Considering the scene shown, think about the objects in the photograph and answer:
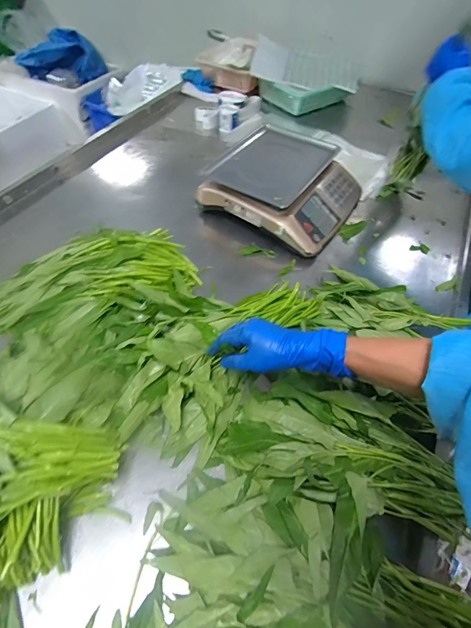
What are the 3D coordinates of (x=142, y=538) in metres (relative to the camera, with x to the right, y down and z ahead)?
(-0.129, 0.312, 0.507)

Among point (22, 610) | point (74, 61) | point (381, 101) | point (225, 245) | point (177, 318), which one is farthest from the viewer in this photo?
point (74, 61)

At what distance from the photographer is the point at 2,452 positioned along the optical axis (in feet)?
1.40

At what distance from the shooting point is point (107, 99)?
1.65m

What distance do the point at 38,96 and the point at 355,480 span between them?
1.98 m

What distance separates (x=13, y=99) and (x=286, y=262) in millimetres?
1620

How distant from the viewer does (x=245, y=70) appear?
1233 millimetres

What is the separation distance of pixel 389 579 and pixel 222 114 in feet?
3.99

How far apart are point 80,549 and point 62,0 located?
2.25 m

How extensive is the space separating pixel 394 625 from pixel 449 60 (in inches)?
38.60

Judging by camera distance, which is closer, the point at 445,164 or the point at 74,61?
the point at 445,164

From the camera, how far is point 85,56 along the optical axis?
1.57 m

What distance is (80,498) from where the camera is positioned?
50.4cm

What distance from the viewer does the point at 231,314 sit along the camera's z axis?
0.67m

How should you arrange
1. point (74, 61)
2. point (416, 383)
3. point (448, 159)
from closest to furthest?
point (416, 383)
point (448, 159)
point (74, 61)

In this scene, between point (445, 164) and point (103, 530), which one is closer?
point (103, 530)

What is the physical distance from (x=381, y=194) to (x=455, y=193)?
0.611 ft

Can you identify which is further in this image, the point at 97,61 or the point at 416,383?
the point at 97,61

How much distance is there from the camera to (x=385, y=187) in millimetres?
1057

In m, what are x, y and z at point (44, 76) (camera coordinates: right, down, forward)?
(-0.867, -1.079, 1.655)

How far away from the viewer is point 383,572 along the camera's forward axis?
1.376 feet

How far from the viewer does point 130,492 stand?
537mm

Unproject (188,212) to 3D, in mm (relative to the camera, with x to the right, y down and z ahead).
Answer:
(-123, -267, 958)
